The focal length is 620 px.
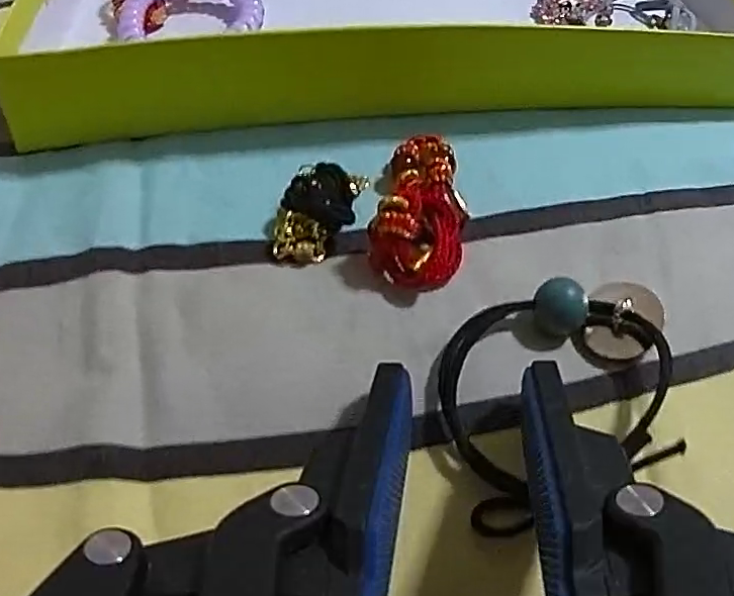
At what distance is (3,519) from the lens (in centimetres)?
11.0

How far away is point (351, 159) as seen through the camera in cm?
17.0

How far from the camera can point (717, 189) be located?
0.171 meters

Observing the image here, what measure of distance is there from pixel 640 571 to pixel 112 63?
0.534ft

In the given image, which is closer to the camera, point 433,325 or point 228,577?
point 228,577

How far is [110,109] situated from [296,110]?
0.180 ft

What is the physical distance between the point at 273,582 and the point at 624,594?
0.141 feet

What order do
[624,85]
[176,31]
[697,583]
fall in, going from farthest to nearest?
[176,31] → [624,85] → [697,583]

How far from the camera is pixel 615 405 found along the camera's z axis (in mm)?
130

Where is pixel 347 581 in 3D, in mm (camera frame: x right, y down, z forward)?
(-4, 37, 75)

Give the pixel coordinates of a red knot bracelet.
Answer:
[417, 223]

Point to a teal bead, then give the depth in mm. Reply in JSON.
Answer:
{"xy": [558, 309], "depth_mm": 136}

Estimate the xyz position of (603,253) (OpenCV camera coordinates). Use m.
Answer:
(0.062, -0.011, 0.155)

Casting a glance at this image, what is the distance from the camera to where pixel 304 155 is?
0.560ft

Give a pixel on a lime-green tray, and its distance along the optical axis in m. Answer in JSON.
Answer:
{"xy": [391, 77], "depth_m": 0.167}

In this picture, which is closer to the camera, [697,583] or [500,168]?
[697,583]

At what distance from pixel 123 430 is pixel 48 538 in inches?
1.17

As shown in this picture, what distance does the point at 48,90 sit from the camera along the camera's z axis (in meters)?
0.152

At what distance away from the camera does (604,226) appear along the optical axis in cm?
16.0

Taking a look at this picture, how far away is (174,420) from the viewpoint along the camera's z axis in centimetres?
12.6
